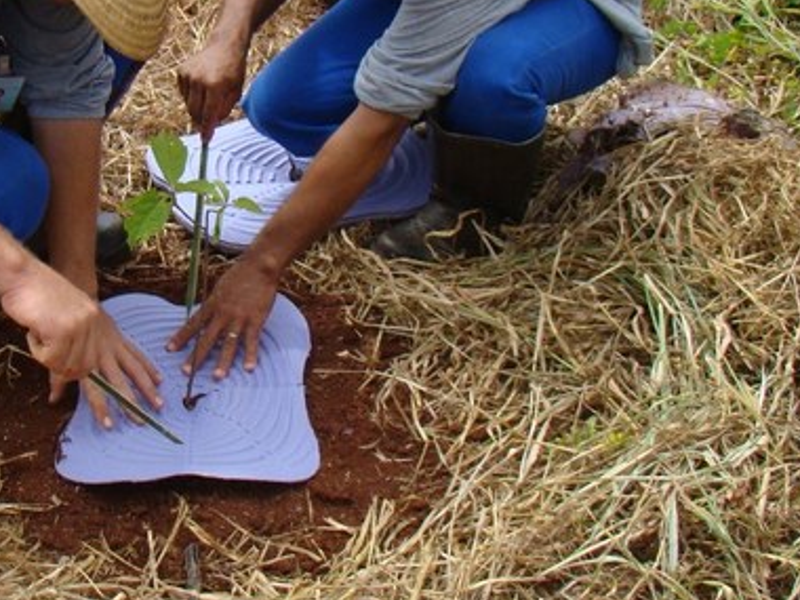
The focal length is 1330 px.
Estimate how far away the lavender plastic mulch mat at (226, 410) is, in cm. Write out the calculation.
Edges: (59, 443), (319, 443)
True span ≈ 37.3 cm
Span in the image = 319 - 59 = 260 px
Depth = focal length * true span / span in the image = 1330 * 37.3 / 260 = 190.8 cm
